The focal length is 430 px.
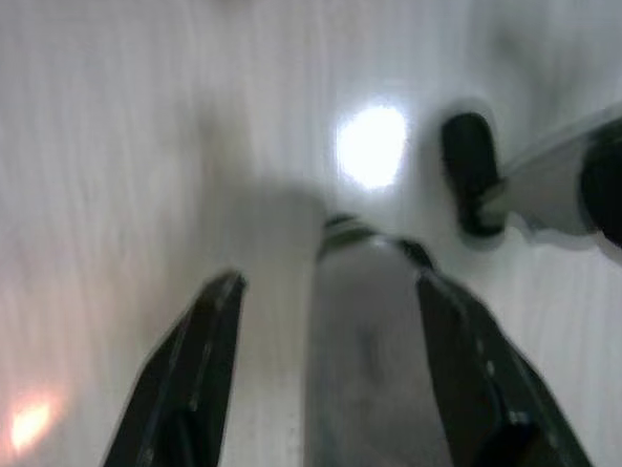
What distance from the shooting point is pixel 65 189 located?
538 millimetres

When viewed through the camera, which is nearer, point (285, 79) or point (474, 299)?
point (474, 299)

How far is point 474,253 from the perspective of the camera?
0.573 m

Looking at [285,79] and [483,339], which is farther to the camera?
[285,79]

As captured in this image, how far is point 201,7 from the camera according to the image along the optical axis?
19.64 inches

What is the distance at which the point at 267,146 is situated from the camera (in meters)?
0.537

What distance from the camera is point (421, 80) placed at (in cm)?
53.0

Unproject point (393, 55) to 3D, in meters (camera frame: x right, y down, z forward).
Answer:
(0.102, -0.220, 0.522)

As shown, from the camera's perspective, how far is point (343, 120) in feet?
1.760

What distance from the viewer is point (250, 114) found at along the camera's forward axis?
52.9 cm

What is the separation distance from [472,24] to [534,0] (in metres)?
0.079

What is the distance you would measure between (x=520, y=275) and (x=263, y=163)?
14.64 inches

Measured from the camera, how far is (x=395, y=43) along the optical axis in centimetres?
51.9

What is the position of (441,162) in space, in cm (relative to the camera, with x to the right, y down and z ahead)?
(16.8, -9.2, 55.1)

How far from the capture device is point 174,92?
51.8 centimetres

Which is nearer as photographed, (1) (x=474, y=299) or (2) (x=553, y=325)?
(1) (x=474, y=299)

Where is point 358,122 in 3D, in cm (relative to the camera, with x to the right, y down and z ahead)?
(5.9, -14.1, 53.8)

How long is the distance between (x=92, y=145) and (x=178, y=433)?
1.770 ft

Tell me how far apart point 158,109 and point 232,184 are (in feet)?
0.418

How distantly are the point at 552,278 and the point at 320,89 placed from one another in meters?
0.394

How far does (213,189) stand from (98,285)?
20.3cm
